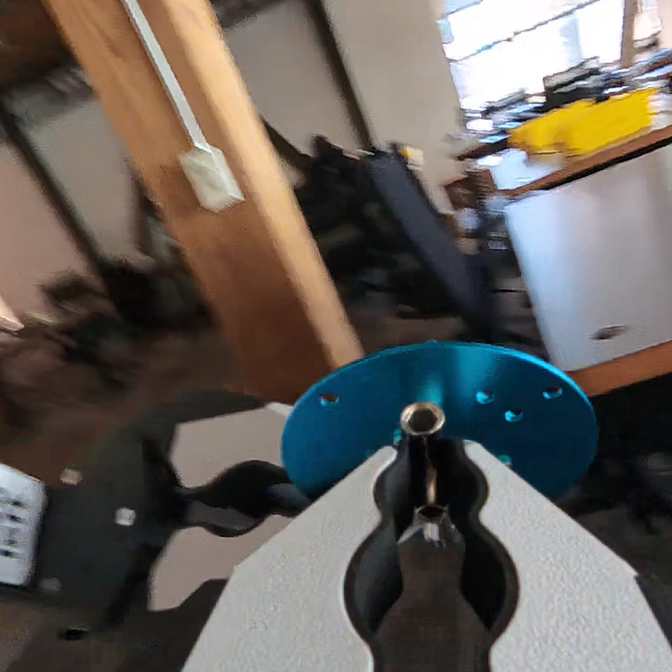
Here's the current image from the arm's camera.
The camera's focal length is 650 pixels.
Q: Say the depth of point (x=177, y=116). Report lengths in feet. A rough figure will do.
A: Point (x=177, y=116) sits about 6 ft away.
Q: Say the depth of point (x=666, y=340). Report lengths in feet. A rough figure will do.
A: Point (x=666, y=340) sits about 2 ft away.
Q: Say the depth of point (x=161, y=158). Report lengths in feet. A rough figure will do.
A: Point (x=161, y=158) sits about 6 ft away.
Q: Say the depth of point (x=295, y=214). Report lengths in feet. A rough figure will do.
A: Point (x=295, y=214) sits about 7 ft away.
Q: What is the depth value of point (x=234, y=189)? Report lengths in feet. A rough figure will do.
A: Depth: 6 ft.
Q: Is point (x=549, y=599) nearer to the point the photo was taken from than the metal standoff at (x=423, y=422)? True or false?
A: true
